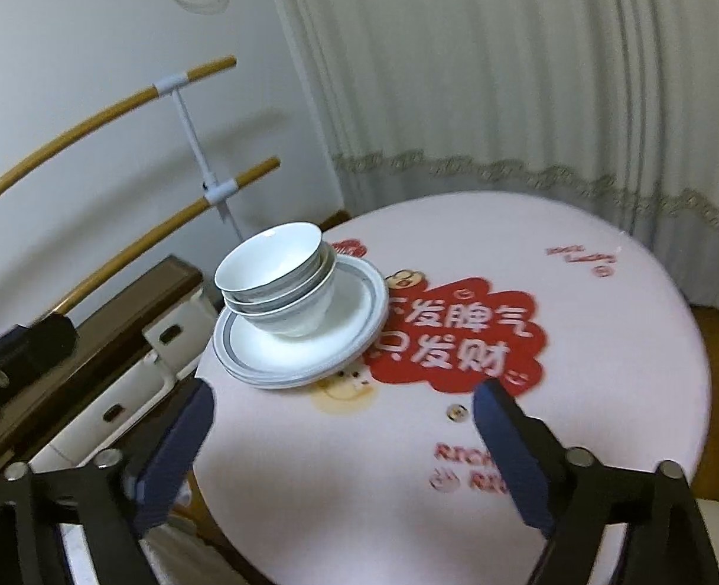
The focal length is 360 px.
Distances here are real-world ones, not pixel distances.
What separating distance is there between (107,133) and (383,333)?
1.393 metres

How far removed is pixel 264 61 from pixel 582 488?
1927mm

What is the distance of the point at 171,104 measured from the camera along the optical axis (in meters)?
1.242

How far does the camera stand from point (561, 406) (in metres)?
0.257

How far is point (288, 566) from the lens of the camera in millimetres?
210

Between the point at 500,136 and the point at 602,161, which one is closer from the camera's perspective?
the point at 602,161

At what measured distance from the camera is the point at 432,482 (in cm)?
24.2

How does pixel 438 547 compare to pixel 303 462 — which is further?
pixel 303 462

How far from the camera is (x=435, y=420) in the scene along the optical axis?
28.4 centimetres

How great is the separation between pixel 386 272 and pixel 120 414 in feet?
3.829

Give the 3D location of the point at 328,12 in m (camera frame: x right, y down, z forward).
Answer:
(-0.115, -1.177, 1.204)

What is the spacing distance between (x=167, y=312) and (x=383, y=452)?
114.6cm

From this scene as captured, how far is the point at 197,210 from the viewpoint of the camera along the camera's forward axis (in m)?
1.177

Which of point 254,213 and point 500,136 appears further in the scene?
point 254,213

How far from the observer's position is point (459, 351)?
33.4 cm

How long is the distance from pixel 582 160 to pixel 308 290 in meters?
1.131

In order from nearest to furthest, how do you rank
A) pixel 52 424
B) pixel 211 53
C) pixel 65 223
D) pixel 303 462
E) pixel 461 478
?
pixel 461 478 < pixel 303 462 < pixel 52 424 < pixel 65 223 < pixel 211 53

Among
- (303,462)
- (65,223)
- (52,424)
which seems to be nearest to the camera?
(303,462)

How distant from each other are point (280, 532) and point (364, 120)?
1.594 m

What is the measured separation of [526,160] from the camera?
114.8 cm

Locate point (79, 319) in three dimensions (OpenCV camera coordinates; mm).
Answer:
(-1159, 120, 1191)

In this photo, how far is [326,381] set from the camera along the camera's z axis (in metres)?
0.345

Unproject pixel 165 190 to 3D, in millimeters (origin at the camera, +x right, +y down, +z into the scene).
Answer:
(-819, -431, 1348)
